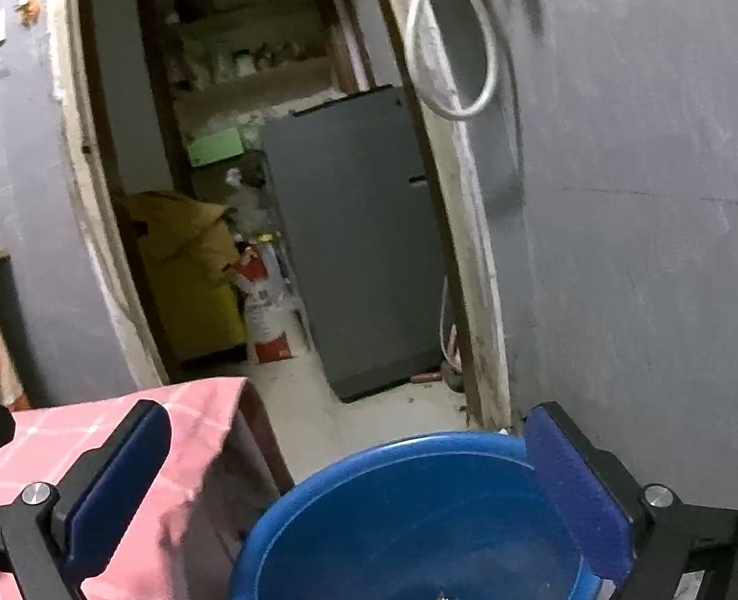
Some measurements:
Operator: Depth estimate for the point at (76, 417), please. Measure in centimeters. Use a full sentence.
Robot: The point at (76, 417) has a depth from the camera of 39.1 cm.
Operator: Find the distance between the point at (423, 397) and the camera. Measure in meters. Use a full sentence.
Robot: The point at (423, 397) has a depth from the camera of 1.237 m.
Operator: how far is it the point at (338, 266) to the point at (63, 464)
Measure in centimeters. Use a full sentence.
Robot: The real-world distance between the point at (338, 266) and the point at (63, 464) is approximately 92.5 cm.
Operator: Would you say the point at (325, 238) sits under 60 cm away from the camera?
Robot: no
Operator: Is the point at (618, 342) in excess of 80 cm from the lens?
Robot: no
